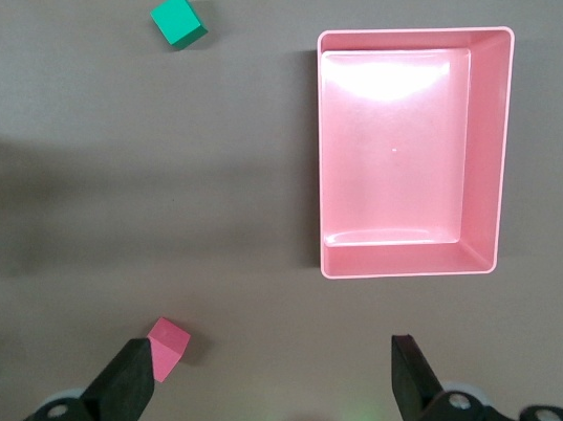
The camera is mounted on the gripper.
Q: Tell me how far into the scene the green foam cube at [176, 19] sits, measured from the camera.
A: 52.7 cm.
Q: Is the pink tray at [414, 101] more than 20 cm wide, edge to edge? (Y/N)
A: Y.
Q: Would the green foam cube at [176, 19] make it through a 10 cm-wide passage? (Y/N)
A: Y.
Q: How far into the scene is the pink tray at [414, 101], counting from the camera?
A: 60.2 cm.
